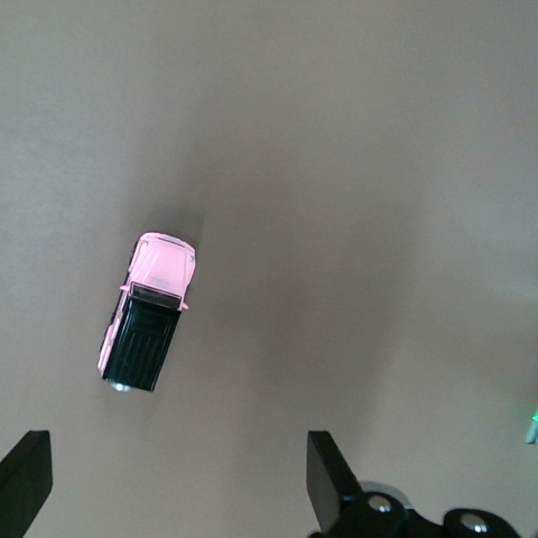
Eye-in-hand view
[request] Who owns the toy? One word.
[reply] Unknown
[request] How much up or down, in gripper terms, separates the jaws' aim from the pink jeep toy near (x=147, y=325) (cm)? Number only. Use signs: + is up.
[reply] +0.6
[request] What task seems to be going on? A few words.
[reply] Possibly picking up a toy car
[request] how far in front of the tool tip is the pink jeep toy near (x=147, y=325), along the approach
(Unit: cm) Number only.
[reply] 17.8
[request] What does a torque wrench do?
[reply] It tightens a bolt or nut to a set torque.
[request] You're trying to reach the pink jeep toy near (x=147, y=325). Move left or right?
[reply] left
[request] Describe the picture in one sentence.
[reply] A pink and black toy vehicle lies on a plain grey surface, with black gripper parts at the bottom edge and a small greenish object partly visible at the right.
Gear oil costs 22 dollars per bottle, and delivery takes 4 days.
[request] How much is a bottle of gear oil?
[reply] 22 dollars per bottle
